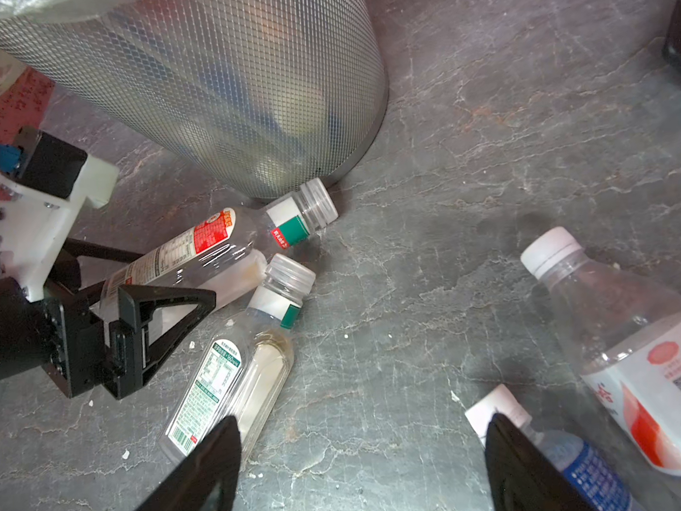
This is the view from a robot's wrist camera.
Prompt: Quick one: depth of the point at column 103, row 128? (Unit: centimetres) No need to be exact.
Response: 54 centimetres

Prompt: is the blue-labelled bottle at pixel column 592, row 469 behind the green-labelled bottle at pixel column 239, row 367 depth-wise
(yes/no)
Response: No

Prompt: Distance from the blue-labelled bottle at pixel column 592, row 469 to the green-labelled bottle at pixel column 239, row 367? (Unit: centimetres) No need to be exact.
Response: 22 centimetres

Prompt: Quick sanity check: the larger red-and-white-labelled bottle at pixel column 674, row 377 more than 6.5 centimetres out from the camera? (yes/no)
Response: Yes

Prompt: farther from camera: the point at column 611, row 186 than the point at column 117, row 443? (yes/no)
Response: No

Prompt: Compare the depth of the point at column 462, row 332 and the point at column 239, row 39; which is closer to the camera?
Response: The point at column 239, row 39

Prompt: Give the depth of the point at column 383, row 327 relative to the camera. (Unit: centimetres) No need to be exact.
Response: 27 centimetres

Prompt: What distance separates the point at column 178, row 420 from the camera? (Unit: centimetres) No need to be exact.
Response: 26 centimetres

